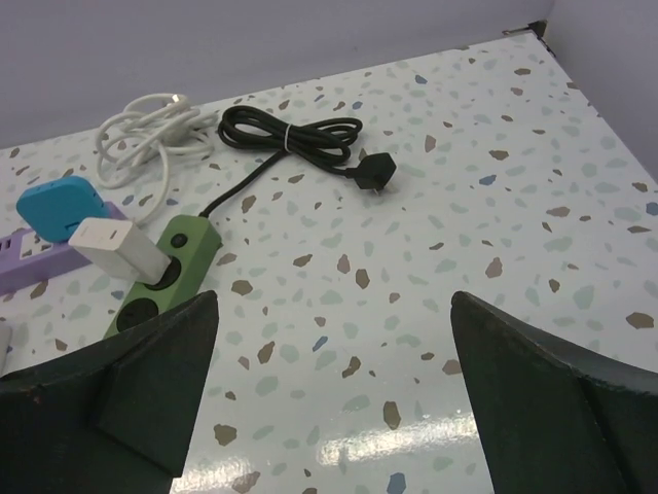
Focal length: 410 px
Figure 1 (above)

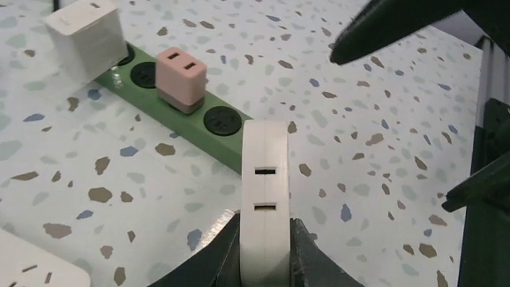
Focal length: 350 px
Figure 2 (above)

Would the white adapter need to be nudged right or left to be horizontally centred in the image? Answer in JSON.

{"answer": "right"}

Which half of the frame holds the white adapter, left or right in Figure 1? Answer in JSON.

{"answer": "left"}

